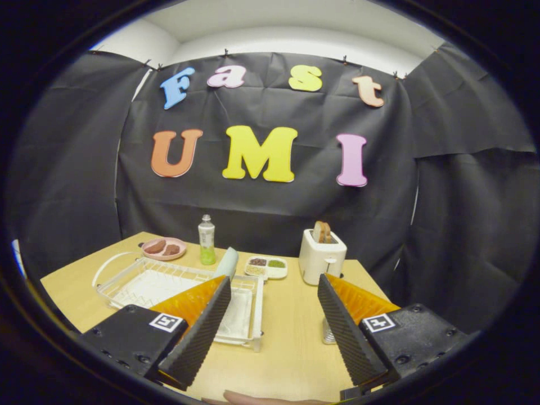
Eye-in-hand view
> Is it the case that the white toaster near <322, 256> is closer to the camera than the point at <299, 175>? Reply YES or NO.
YES
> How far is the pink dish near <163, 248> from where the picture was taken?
68.9 cm
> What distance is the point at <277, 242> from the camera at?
86.9 cm
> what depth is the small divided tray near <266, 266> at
64.2 cm
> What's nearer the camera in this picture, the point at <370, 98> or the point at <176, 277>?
the point at <176, 277>
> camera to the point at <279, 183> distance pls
84.5 cm
